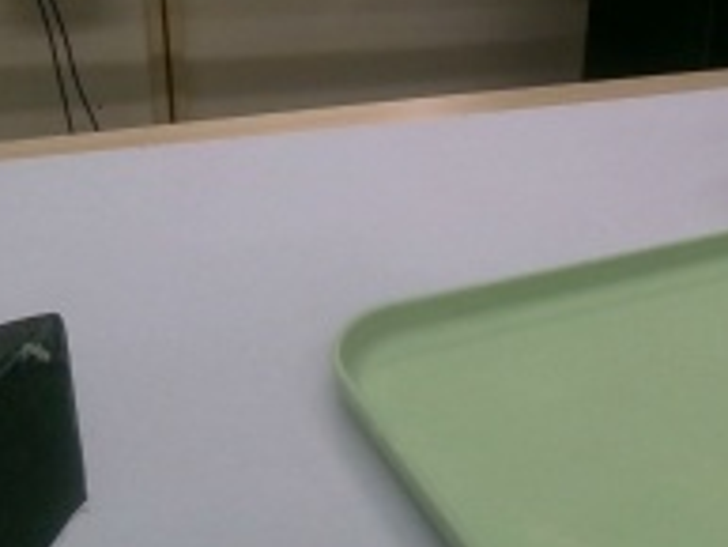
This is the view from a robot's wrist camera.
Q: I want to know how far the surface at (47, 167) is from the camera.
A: 16.5 in
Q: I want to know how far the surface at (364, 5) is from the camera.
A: 64.4 in
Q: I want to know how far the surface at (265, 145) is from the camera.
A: 18.1 in
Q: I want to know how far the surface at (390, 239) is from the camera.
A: 14.2 in
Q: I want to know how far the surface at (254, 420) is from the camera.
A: 9.9 in
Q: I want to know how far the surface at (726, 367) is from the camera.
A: 10.9 in
